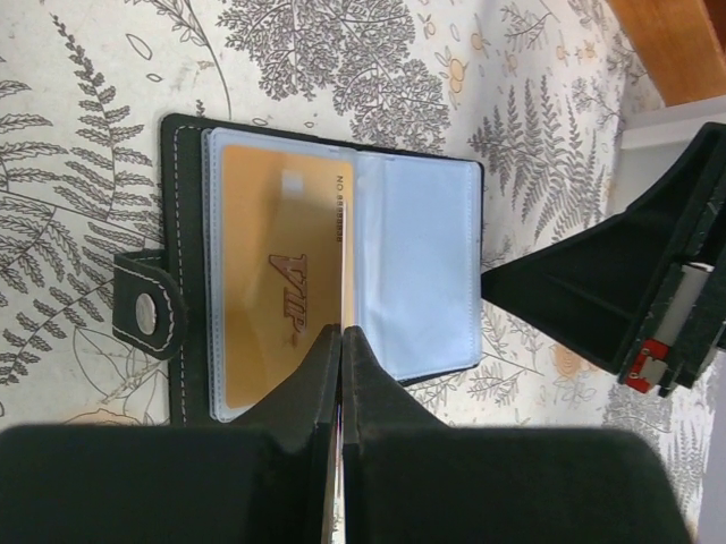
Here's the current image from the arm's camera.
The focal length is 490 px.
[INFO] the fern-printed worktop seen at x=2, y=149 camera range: 12cm
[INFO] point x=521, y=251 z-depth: 29cm
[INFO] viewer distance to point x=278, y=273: 17cm
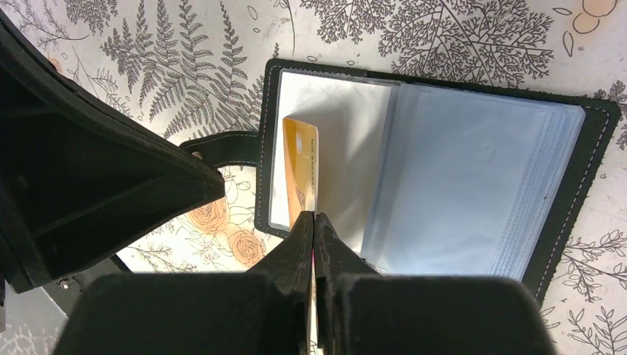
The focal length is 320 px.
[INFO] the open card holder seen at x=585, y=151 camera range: 13cm
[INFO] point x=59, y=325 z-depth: 35cm
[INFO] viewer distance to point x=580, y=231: 14cm
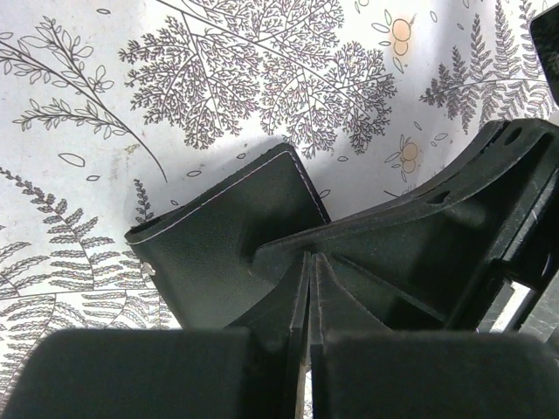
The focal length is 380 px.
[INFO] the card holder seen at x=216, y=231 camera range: 16cm
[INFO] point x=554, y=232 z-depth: 12cm
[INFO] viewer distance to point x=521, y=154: 12cm
